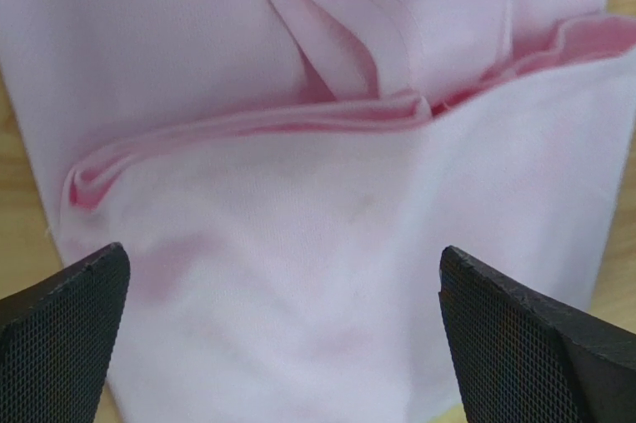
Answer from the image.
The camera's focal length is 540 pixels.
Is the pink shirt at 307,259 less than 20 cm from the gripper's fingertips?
yes
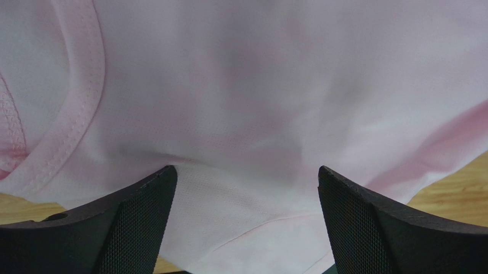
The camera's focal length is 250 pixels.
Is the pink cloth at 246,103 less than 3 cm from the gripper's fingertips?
no
